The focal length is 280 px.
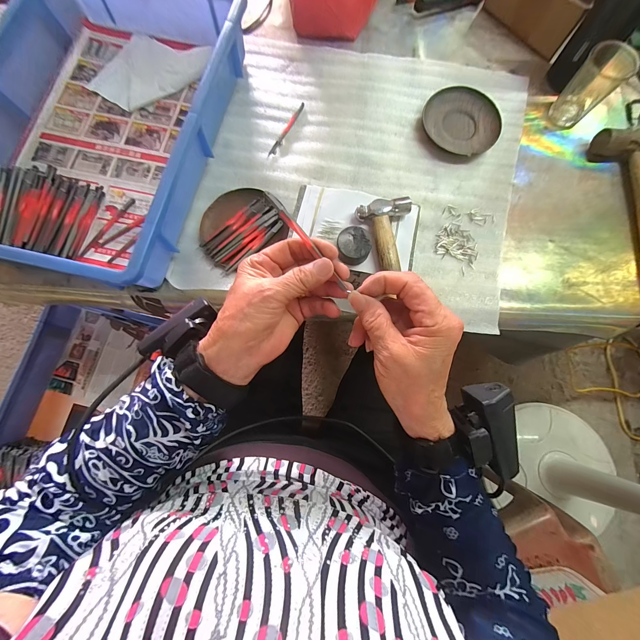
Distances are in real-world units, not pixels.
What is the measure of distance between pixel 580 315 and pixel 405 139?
0.35 metres

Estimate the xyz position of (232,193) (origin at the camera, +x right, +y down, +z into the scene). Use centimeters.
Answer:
(-12.0, -17.2, 38.5)

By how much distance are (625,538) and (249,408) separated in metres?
1.17

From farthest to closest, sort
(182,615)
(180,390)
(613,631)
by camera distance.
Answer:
(613,631), (180,390), (182,615)

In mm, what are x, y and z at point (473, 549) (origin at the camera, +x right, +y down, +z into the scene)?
(126, 188, 232)

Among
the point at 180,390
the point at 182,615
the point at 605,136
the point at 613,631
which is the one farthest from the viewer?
the point at 605,136

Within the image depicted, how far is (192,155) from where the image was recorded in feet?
1.15

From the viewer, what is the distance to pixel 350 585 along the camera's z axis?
0.580 ft

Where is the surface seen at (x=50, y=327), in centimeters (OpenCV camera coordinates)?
(-55.5, 1.6, 58.2)

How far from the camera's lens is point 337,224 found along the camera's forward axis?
33.1 cm

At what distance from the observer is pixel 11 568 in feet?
0.57

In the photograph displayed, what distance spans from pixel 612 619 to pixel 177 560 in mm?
497

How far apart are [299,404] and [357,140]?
418 millimetres

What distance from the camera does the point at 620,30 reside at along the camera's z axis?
37.5 centimetres

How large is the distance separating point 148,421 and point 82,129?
1.495ft

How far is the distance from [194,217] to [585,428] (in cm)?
115.8

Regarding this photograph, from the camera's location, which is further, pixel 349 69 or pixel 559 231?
pixel 349 69

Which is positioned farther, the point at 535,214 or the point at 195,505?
the point at 535,214

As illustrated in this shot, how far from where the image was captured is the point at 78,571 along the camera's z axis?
0.545 ft

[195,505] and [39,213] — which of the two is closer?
[195,505]

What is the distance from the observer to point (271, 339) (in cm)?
23.4

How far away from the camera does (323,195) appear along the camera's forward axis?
335mm

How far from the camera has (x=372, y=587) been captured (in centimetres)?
17.9
